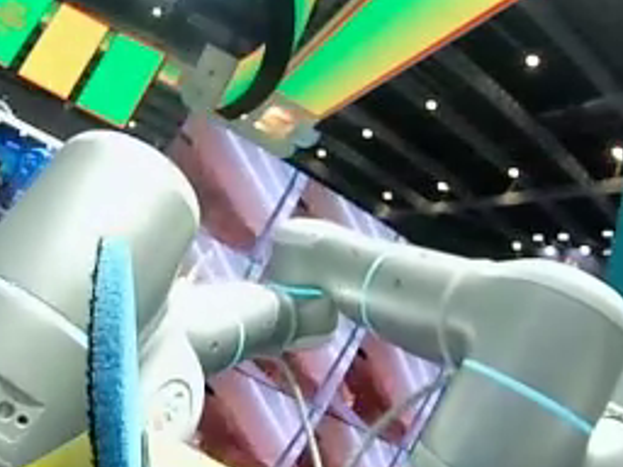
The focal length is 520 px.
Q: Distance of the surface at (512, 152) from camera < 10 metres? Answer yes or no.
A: Yes
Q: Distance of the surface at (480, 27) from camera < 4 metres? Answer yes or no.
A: No
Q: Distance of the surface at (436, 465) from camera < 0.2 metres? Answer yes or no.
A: No
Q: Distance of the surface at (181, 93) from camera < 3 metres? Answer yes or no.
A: No
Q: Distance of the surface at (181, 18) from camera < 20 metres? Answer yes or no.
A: Yes
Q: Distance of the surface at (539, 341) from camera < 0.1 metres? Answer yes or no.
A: No
